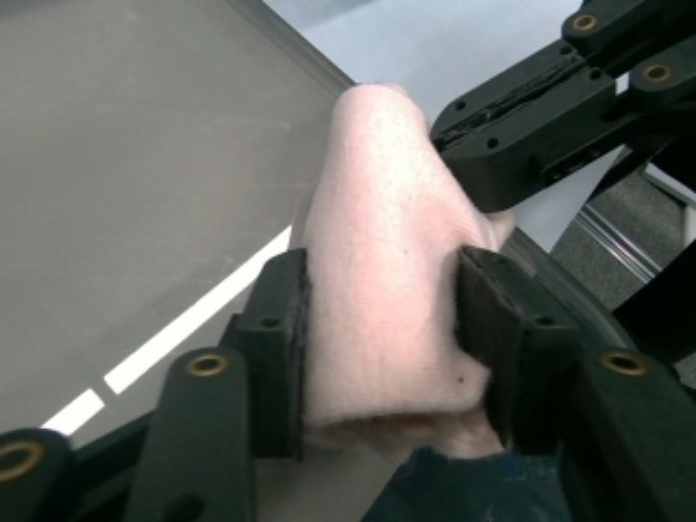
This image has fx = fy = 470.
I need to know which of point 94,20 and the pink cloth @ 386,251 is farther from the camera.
Probably point 94,20.
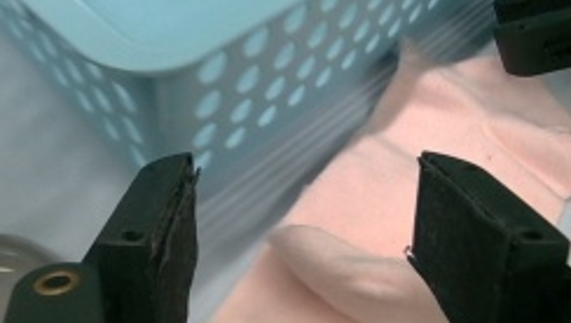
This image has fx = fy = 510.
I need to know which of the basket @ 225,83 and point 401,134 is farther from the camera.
Probably point 401,134.
